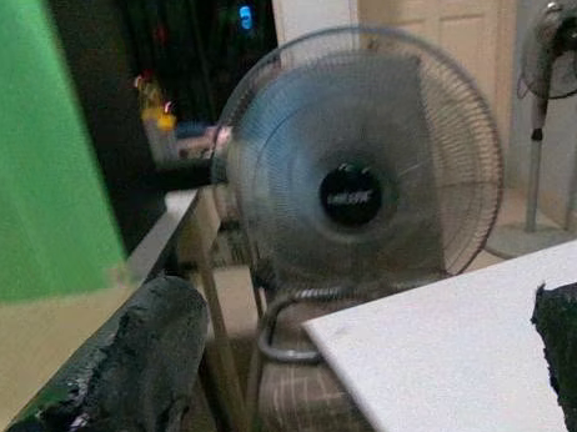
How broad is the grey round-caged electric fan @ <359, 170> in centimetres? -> 38.9
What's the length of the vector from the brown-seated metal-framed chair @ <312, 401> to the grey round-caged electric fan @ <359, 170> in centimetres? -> 34.7
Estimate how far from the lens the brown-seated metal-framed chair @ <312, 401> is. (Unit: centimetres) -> 75.6
